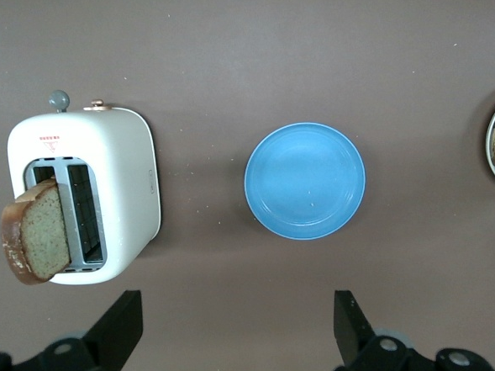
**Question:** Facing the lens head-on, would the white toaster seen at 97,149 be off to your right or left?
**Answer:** right

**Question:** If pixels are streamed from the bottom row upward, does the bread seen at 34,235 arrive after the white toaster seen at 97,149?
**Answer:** no

